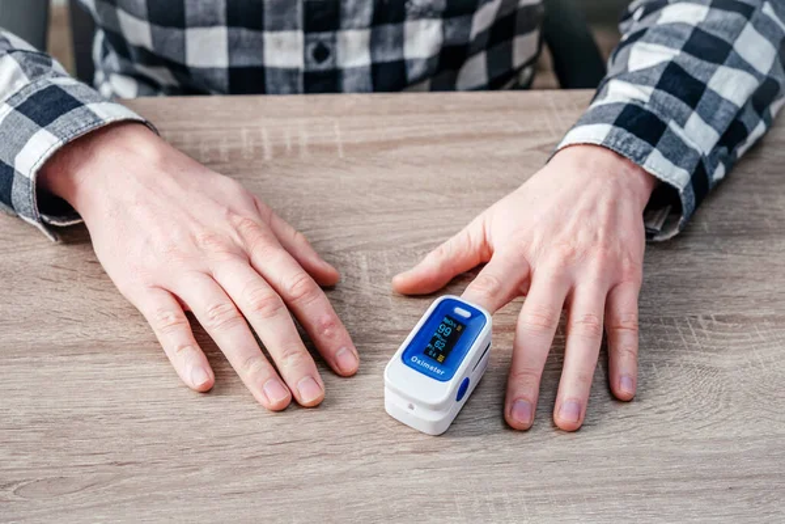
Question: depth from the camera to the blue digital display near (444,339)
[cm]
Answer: 56.4 cm

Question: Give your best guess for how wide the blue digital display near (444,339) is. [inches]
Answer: 1.0 in

